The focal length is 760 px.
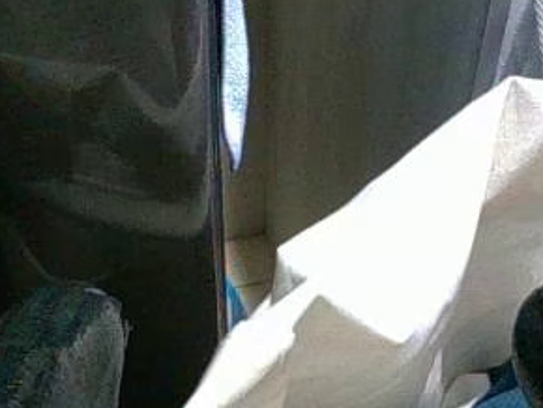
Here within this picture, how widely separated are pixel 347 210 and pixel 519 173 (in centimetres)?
9.7

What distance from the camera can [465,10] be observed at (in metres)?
0.53

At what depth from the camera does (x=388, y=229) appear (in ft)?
0.98

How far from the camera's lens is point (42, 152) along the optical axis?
10.65 inches

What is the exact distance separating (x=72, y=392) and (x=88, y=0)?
19.1 centimetres

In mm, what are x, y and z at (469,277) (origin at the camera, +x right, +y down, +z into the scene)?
(104, 39, 396)

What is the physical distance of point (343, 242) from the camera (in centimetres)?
28.8

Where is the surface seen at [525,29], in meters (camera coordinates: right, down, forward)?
(0.165, -0.113, 0.497)

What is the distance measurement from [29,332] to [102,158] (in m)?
0.21

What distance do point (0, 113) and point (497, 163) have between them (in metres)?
0.21

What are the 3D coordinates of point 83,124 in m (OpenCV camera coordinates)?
(-0.067, -0.028, 0.271)

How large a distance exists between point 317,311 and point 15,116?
0.12 metres

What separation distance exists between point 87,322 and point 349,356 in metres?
0.20

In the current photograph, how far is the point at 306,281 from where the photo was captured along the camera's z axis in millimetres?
254

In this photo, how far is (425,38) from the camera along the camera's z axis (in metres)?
0.60

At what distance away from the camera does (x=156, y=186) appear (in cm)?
29.5

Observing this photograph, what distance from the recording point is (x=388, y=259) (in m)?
0.29

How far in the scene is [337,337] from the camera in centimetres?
26.8
